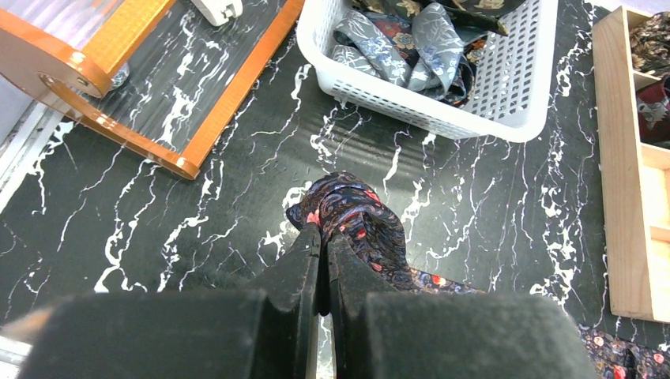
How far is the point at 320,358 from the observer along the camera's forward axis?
34.5cm

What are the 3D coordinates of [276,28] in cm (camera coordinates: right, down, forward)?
(-6.2, -19.3, 40.1)

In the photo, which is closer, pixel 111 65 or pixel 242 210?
pixel 111 65

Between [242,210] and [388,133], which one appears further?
[388,133]

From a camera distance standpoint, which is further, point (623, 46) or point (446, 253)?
point (623, 46)

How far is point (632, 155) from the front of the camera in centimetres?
44.3

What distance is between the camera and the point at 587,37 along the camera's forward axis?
0.538m

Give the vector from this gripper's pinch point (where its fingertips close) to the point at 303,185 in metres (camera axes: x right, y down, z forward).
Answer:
(-0.026, -0.026, 0.233)

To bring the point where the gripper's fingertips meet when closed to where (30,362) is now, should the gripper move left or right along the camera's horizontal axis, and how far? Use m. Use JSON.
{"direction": "left", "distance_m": 0.024}

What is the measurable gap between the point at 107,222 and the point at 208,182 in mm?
102

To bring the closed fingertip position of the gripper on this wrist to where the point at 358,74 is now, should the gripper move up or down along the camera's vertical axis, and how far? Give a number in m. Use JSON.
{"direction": "up", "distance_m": 0.123}

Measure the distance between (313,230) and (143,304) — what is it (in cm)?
10.3

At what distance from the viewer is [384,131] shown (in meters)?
0.420

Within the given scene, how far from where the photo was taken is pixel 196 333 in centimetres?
3.1

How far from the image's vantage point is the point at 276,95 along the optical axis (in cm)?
40.1

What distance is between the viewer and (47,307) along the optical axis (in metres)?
0.306

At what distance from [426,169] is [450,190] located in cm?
4.0

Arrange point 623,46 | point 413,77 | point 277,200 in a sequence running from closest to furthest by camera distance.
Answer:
1. point 413,77
2. point 277,200
3. point 623,46

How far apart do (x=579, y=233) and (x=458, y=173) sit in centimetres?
18.9

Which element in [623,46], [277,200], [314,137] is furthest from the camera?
[623,46]

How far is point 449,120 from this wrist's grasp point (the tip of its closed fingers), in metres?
0.222

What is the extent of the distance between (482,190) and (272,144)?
268mm

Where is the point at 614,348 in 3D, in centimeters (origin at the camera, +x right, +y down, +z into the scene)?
(35.5, 19.4, 41.9)

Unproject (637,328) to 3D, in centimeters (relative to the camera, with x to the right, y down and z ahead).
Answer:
(39.8, 17.6, 43.6)

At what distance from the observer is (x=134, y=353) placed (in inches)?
1.18

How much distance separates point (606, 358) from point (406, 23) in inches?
18.58

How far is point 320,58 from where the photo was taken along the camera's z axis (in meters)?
0.300
